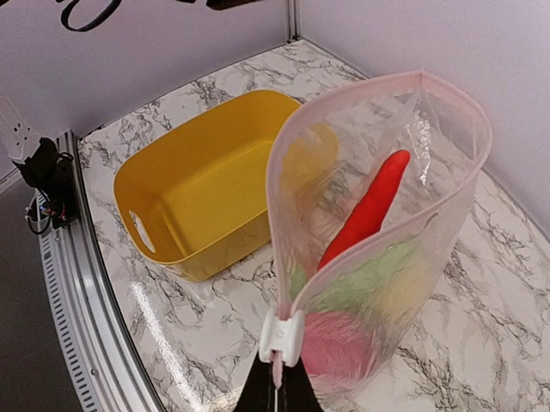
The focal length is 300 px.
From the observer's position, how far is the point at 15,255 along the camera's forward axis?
1.549ft

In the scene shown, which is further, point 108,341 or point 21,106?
point 21,106

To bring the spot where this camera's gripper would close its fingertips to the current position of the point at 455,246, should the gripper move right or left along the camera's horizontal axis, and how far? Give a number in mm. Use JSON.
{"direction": "right", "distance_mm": 309}

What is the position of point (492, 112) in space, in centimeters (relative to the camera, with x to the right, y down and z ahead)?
(43.1, -17.3, 43.7)

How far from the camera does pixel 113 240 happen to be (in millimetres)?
477

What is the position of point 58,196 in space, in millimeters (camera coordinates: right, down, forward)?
(-439, -15, 513)

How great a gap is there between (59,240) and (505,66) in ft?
2.928

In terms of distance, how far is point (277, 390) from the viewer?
0.232 feet

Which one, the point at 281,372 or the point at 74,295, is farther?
the point at 74,295

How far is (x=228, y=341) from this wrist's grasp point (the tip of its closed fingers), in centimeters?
32.1

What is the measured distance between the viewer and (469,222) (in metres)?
0.439

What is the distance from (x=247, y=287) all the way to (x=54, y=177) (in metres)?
0.443

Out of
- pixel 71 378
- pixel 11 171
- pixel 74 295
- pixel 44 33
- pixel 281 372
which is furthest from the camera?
pixel 11 171

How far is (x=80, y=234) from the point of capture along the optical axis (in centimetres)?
48.9

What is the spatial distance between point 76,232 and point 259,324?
0.393m

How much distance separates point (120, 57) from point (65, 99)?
177 mm

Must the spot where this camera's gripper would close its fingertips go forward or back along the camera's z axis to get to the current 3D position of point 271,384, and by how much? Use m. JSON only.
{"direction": "back", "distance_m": 0.027}

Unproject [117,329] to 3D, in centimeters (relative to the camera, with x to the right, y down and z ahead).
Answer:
(-23.3, 19.5, 39.1)

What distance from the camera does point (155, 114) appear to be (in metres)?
0.655

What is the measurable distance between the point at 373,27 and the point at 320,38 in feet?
0.726

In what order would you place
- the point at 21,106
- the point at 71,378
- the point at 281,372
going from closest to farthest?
the point at 281,372 → the point at 71,378 → the point at 21,106

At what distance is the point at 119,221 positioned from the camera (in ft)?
1.634

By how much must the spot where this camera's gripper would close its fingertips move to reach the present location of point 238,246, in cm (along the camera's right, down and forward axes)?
(-3.9, 0.5, 28.8)

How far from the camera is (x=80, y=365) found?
1.171 feet

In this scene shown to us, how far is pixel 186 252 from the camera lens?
0.451 metres

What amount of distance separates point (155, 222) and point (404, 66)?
61.2cm

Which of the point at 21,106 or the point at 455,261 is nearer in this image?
the point at 455,261
